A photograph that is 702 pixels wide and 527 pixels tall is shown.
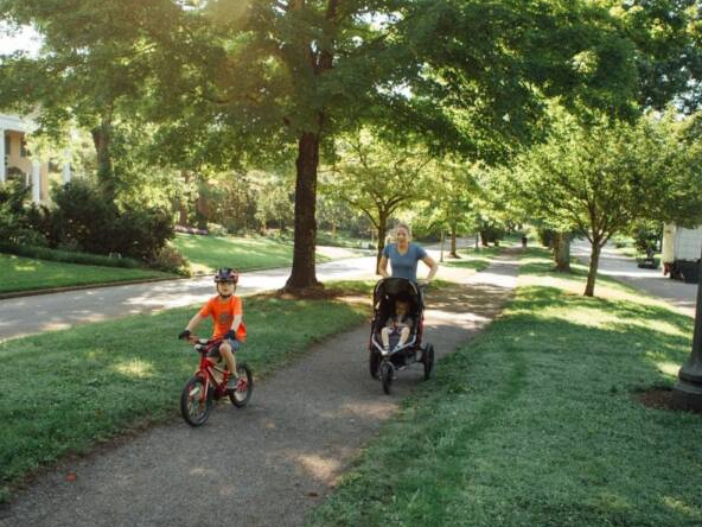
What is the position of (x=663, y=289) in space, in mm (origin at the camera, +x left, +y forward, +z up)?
(-14239, 28719, -1176)

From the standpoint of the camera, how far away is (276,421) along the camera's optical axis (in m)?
6.54

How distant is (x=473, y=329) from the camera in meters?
13.4

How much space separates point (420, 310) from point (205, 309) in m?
3.09

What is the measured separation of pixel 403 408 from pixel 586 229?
14881 millimetres

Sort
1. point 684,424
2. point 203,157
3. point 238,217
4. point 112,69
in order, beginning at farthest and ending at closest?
point 238,217, point 203,157, point 112,69, point 684,424

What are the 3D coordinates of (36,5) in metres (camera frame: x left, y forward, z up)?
(6.47, 12.39, 5.29)

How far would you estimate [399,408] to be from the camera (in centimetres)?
721

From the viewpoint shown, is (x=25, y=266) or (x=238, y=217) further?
(x=238, y=217)

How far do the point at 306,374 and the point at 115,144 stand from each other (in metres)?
27.6

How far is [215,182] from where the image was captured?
171 feet

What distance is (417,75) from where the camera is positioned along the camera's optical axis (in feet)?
41.3

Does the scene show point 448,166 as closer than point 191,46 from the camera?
No

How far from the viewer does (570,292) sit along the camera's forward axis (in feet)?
71.7

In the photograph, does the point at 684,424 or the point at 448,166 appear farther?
the point at 448,166

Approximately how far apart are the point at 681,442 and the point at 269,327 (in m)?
7.37

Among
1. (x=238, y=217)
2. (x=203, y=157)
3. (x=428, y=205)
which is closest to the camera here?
(x=203, y=157)

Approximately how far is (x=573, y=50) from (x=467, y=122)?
14.0 ft

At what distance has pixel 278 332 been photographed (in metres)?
10.9

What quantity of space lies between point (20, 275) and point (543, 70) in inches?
635

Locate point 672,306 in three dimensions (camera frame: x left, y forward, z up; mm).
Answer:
(-10395, 20353, -1409)

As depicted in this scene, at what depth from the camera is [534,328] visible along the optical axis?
1306cm

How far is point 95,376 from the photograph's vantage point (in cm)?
729
